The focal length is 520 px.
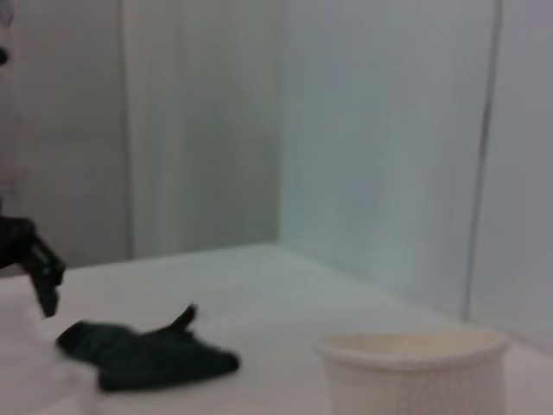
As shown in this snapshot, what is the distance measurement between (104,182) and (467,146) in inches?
31.42

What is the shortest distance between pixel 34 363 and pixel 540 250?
0.472 metres

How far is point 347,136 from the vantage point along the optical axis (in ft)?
2.396

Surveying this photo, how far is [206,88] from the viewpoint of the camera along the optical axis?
0.983 metres

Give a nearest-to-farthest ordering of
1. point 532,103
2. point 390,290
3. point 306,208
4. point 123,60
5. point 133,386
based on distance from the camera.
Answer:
point 133,386, point 532,103, point 390,290, point 306,208, point 123,60

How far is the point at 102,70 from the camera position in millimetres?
1006

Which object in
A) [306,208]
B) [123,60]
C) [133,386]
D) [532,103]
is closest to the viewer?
[133,386]

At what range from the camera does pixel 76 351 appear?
45.6 cm

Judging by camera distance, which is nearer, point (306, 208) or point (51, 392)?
point (51, 392)

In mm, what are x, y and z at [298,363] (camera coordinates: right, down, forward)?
(14, 138, 470)

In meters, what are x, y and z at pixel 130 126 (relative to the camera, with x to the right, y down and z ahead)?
(-0.306, -0.166, 1.062)

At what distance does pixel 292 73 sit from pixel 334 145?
15.5cm

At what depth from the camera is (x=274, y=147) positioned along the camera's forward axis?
90.6cm

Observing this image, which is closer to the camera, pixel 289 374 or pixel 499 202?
pixel 289 374

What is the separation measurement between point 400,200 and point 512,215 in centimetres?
15.5

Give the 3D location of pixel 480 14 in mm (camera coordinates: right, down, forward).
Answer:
(197, -194, 526)

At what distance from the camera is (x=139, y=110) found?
1043 mm

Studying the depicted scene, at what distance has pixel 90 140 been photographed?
1.066m

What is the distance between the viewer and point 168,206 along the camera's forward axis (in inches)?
43.37

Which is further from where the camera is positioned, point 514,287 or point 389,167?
point 389,167

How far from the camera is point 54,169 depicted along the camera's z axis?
108.3 centimetres

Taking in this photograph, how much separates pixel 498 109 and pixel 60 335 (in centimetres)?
46.5

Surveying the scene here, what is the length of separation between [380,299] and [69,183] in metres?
0.754
